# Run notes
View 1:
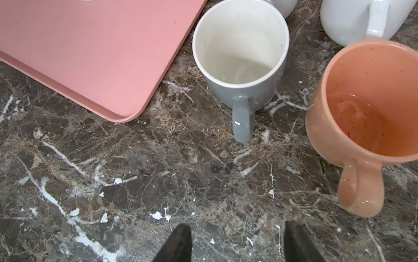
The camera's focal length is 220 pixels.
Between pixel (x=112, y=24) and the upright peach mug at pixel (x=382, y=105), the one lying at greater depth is pixel (x=112, y=24).
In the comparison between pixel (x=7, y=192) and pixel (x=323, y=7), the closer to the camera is pixel (x=323, y=7).
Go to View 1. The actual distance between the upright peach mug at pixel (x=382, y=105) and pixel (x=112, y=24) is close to 15 in.
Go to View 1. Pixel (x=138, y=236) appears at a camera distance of 10 in.
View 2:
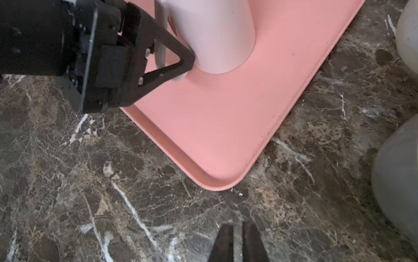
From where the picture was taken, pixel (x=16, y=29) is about 5 in away.
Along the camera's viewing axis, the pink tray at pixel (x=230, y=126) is 9 in out.
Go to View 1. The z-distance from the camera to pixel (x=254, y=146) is 10 in.
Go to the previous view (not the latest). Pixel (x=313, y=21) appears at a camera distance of 11 in.
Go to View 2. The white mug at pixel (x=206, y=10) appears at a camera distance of 7 in.
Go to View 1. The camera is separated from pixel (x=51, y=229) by 11 in.
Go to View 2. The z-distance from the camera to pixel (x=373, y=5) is 8 in.
